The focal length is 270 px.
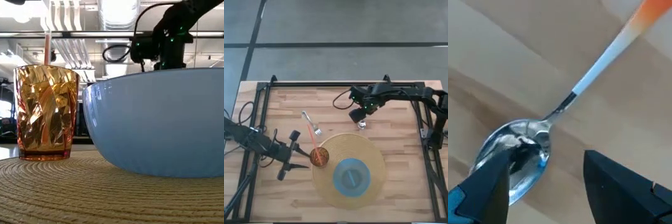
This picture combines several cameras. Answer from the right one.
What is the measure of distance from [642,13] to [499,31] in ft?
0.279

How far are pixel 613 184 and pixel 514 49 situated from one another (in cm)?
11.2

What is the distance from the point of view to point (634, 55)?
0.561 ft

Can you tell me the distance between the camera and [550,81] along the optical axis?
0.559ft

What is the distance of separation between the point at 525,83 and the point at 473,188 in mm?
106

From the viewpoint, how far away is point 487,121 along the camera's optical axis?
172 mm

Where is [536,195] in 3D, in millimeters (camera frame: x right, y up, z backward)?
(-17, -58, -185)

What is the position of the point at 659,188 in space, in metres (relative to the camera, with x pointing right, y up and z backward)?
(0.027, -0.021, -0.077)

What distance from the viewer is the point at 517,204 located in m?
0.185

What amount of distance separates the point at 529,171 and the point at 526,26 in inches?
3.51

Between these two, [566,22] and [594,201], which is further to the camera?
[566,22]

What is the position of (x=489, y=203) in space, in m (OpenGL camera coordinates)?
(-0.018, -0.023, -0.064)

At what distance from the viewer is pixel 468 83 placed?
167 mm

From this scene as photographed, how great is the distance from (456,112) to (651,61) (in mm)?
127

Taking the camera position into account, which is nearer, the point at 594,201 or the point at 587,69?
the point at 594,201

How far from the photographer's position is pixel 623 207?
0.252 ft

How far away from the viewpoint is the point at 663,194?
0.242ft

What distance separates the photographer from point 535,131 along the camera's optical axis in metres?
0.170

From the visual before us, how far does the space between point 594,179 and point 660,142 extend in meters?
0.101

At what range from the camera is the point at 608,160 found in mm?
98
